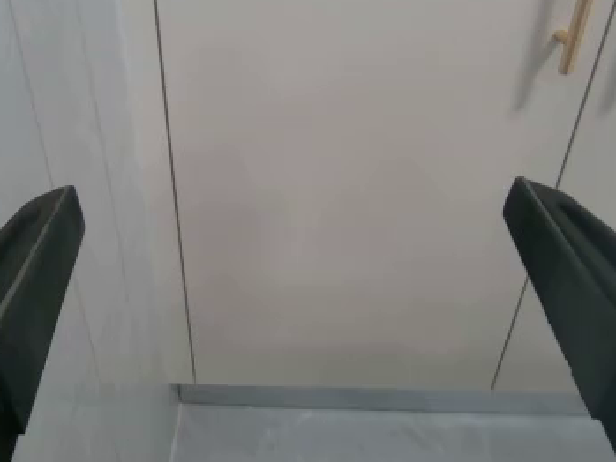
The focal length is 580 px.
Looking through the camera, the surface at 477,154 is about 59.2 centimetres away.
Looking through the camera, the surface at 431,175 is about 60.4 centimetres away.
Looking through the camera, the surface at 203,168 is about 58.4 centimetres away.
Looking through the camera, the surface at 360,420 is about 87.7 centimetres away.
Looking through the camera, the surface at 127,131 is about 53.1 centimetres away.
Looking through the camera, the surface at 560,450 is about 86.5 centimetres away.
